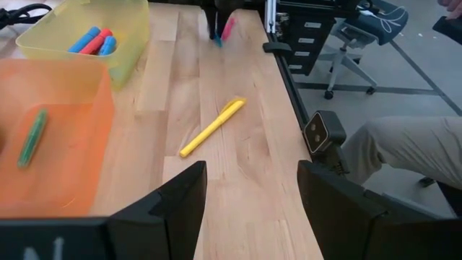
Input: how far left or right do the fingers have to go to be in line with the green marker
No need to be exact.
Output: left 255 mm
Input: Could you estimate how far the green marker is from the camera? No need to be exact.
Output: 281 mm
